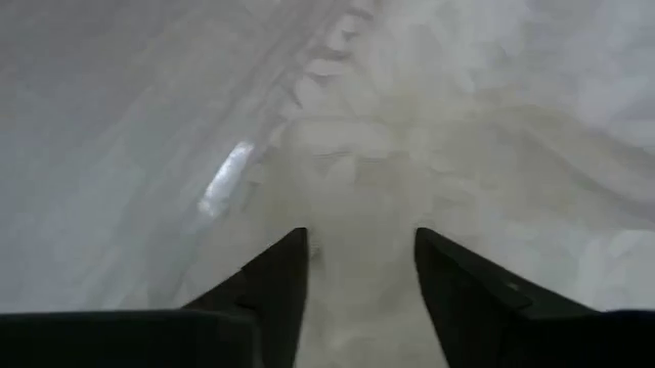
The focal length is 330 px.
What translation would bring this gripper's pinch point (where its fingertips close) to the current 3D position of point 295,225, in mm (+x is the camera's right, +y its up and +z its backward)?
(-26, 2, -37)

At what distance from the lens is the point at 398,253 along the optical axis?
156mm

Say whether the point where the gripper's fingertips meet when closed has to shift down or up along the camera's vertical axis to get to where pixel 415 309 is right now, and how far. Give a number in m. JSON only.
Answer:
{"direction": "down", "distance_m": 0.038}

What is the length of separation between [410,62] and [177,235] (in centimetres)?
13.5

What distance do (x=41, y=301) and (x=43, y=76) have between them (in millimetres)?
89

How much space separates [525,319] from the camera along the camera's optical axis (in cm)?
5.4

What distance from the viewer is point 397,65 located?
164 mm

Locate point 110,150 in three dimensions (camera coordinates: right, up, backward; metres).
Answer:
(-0.090, 0.015, -0.135)

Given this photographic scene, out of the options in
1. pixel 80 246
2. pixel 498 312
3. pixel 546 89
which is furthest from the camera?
pixel 546 89

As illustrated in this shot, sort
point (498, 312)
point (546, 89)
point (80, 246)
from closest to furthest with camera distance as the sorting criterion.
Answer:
1. point (498, 312)
2. point (80, 246)
3. point (546, 89)

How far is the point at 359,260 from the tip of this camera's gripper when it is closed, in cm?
4.6

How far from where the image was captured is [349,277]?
15.2 centimetres

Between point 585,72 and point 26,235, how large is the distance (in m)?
0.28

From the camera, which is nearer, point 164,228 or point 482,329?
point 482,329

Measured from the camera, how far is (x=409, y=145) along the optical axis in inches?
6.30

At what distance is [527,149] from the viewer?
0.563 feet

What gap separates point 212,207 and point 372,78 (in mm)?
96

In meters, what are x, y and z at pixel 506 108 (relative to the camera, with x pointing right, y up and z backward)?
(0.092, 0.041, -0.172)

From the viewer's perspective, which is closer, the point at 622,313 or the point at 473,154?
the point at 622,313

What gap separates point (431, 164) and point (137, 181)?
13.1cm

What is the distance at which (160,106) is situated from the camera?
140mm

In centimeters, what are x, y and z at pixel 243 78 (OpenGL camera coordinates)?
(-3.9, 4.9, -14.8)

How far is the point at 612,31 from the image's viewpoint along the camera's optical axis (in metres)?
0.19

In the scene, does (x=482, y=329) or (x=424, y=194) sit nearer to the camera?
(x=482, y=329)

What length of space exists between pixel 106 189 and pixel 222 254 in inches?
2.09

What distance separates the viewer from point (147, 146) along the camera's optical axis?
5.42 inches

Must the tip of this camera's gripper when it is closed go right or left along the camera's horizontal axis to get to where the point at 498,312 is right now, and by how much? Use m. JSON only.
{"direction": "right", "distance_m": 0.021}
